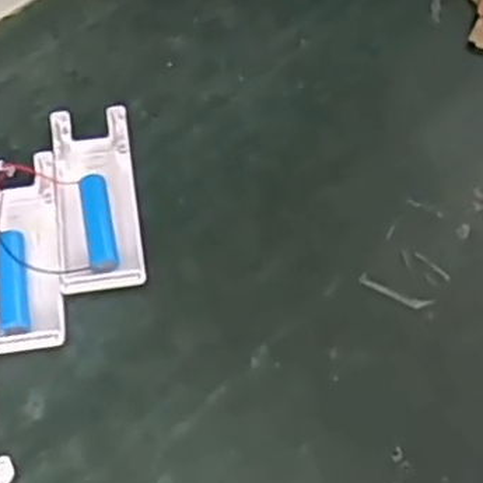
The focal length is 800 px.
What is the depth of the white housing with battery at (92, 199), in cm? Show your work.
Edge pixels: (64, 110), (82, 293)
Real span ≈ 9.1 cm
Span in the image = √((82 − 64)² + (293 − 110)²) = 184 px
Depth = focal length × real span ÷ span in the image = 800 × 9.1 ÷ 184 = 39.6 cm
